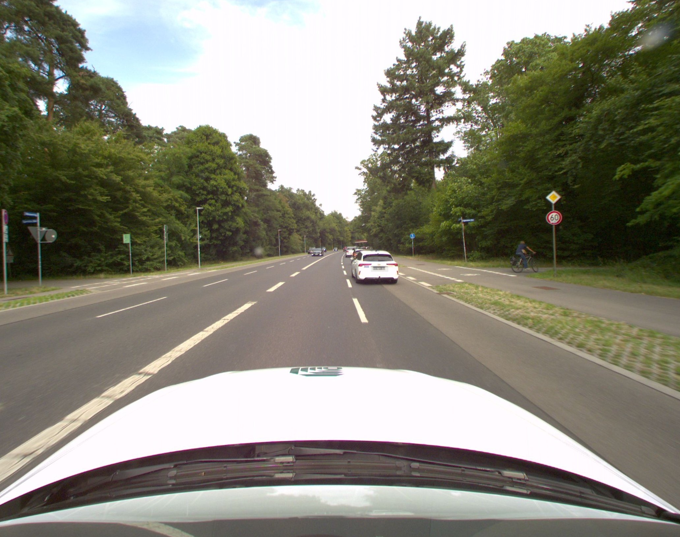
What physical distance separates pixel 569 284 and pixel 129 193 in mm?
27847

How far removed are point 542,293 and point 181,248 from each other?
93.5 ft

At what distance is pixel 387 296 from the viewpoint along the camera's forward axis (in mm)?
10376

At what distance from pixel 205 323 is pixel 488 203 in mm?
26362

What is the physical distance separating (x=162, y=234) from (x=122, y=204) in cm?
389

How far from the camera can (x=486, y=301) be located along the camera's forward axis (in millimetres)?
9289

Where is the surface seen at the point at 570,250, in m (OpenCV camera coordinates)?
(16.18, -1.38, 24.25)

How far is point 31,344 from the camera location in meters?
4.89

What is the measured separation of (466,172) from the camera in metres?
28.8

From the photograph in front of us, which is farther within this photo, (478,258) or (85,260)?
(478,258)

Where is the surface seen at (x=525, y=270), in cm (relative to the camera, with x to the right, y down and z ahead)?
(1003, 5, 1860)

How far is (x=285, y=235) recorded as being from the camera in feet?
233

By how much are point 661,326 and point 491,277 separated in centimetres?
928

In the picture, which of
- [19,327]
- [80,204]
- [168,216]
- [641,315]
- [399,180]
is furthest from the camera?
[399,180]

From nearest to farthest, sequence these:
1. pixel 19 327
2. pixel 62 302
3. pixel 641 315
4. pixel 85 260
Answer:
1. pixel 19 327
2. pixel 641 315
3. pixel 62 302
4. pixel 85 260

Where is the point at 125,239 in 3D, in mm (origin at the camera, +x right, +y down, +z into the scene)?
(-17706, -2293, 24658)

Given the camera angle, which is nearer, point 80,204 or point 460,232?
point 80,204

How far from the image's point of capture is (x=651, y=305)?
830 centimetres

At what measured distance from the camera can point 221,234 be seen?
35.9 m

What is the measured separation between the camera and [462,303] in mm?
9264

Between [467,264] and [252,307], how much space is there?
1899 centimetres

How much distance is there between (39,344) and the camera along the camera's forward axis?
4920 mm

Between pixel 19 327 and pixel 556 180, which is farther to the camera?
pixel 556 180
